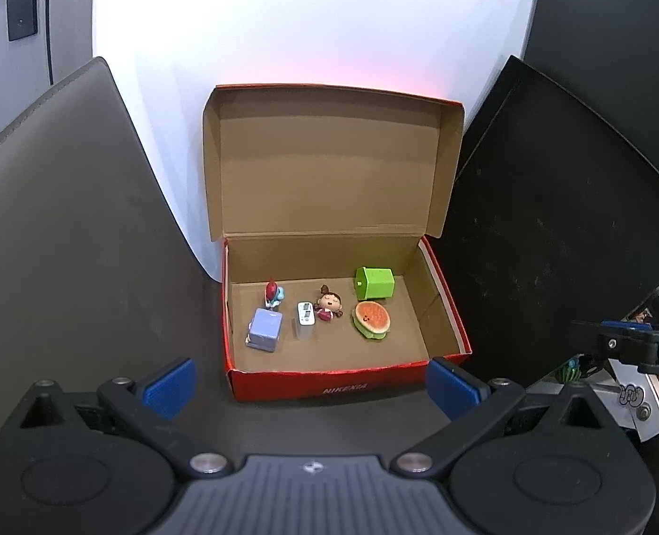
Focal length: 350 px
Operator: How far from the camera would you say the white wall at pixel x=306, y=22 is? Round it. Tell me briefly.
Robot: 35 centimetres or so.
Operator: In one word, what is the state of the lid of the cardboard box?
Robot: Open
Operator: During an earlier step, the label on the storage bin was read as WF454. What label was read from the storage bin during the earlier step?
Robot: WF454
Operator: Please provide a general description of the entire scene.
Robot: A cardboard box with red outer sides holds several small, colourful items, including a green block, a light purple block, small figurines and a round fruit-like object. It rests on a dark grey surface with dark panels on either side and a bright white backdrop behind it. The black gripper with blue pads is visible along the lower edge of the view.
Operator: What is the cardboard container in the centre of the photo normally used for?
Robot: Storing or packaging items
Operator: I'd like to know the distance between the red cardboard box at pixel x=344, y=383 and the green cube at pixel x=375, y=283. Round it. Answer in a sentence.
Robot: That's roughly 16 centimetres.
